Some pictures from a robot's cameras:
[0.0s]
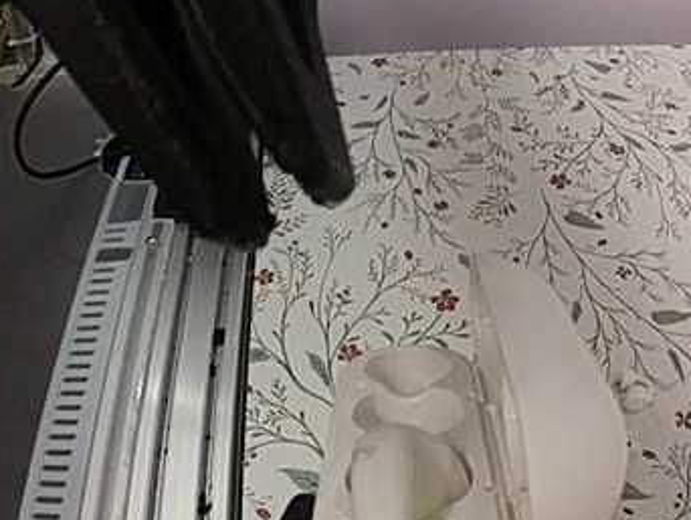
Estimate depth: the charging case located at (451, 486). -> 8.1 cm.
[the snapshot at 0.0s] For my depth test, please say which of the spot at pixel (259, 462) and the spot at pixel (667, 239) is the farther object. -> The spot at pixel (667, 239).
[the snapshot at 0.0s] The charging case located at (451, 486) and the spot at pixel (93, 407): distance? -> 38.6 cm.
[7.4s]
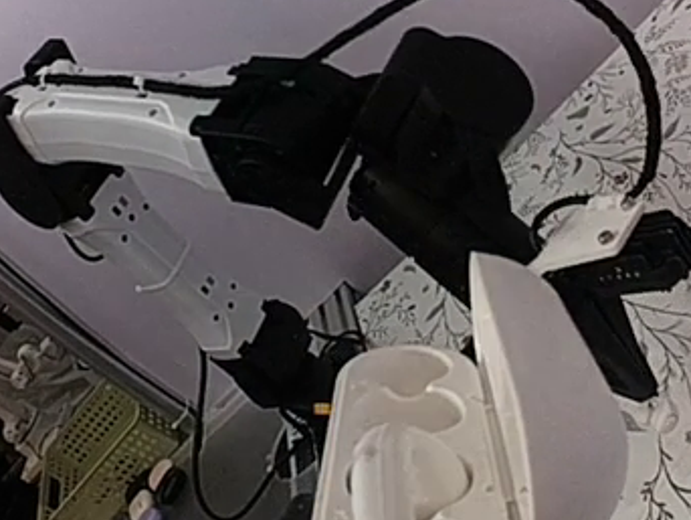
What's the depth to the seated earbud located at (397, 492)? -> 7.8 cm.
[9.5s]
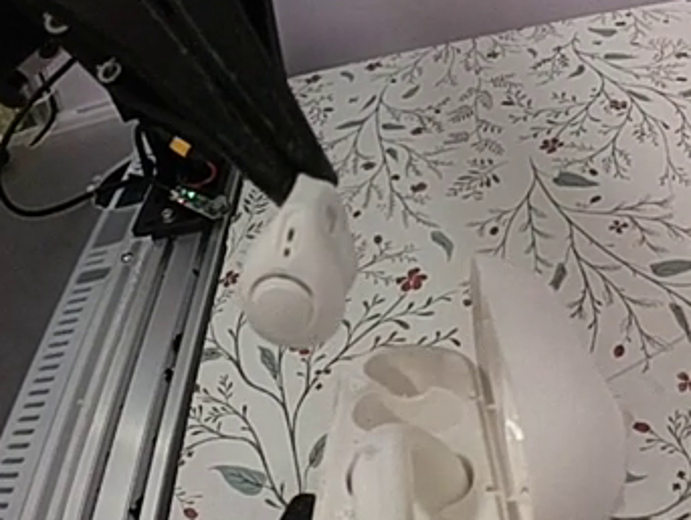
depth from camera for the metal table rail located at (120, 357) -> 43.4 cm.
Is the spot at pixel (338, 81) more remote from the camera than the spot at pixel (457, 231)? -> Yep.
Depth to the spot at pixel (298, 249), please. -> 9.7 cm.
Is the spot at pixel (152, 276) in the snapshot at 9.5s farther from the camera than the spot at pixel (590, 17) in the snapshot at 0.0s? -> Nope.
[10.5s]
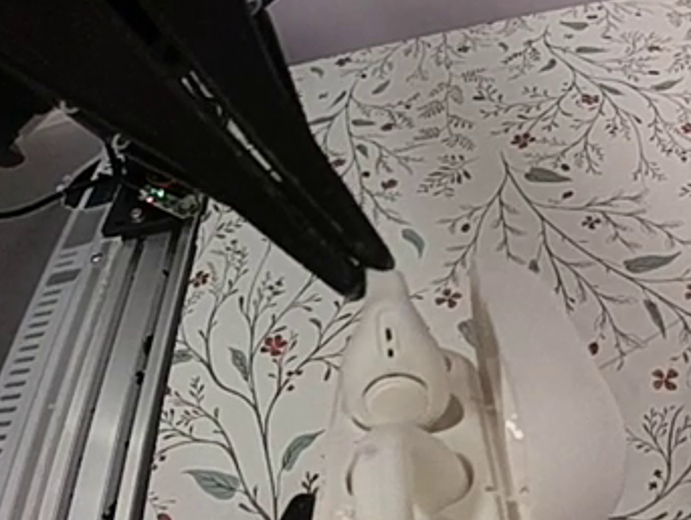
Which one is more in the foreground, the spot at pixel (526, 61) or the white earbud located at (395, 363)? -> The white earbud located at (395, 363).
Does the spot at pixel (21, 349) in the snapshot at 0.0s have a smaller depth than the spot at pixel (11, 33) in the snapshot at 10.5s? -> Nope.
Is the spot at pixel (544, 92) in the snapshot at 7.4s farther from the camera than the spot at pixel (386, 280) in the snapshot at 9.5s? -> Yep.
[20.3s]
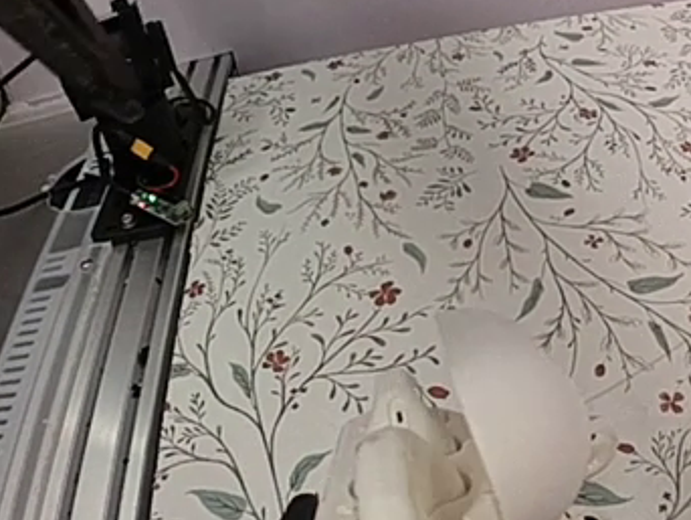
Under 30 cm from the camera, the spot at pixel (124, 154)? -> Nope.
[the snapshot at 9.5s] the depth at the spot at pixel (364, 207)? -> 49.4 cm.
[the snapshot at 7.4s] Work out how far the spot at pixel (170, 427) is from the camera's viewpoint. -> 94.9 cm.
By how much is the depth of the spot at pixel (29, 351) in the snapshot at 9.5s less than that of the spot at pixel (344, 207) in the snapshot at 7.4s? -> 39.7 cm.
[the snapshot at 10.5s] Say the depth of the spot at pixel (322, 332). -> 39.7 cm.
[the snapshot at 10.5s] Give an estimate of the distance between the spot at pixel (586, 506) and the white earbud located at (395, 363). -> 3.9 cm.
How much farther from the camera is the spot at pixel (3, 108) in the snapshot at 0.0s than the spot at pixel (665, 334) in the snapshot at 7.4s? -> 22.9 cm.
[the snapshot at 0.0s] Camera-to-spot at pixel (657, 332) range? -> 43.1 cm.
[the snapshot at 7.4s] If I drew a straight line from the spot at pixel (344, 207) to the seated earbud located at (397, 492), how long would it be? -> 78.6 cm.
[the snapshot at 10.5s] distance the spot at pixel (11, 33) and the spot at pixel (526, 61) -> 55.3 cm.
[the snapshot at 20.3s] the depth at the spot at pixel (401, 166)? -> 51.1 cm.
